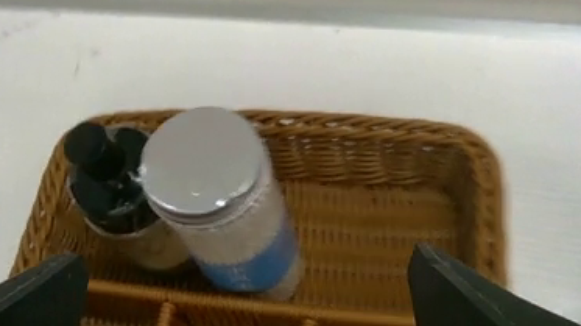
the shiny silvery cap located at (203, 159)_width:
5.7 cm
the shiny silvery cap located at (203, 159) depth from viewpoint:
28.0 cm
